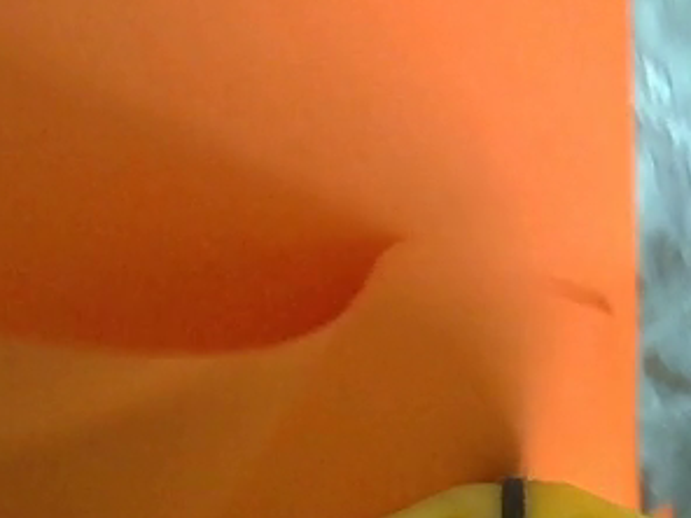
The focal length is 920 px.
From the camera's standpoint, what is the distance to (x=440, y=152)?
72 millimetres

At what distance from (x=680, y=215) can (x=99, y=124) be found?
7.2 cm

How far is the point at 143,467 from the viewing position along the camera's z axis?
65 mm

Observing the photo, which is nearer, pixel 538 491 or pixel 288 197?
pixel 288 197

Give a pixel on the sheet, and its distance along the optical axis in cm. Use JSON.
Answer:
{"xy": [204, 96], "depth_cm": 5.8}

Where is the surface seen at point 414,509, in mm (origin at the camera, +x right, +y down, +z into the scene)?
(6, 22, 83)

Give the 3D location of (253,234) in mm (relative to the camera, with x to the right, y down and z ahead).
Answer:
(-6, -2, 64)

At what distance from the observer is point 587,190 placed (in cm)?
8.7

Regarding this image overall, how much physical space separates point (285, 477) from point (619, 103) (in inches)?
1.83

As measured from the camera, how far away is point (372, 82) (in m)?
0.065

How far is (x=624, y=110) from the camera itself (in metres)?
0.088

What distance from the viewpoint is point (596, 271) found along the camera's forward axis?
0.305 feet

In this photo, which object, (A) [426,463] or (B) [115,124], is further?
(A) [426,463]

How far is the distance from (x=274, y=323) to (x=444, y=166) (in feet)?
0.060

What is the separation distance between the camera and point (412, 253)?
7.4 cm

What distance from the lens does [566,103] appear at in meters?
0.081

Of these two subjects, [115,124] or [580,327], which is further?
[580,327]
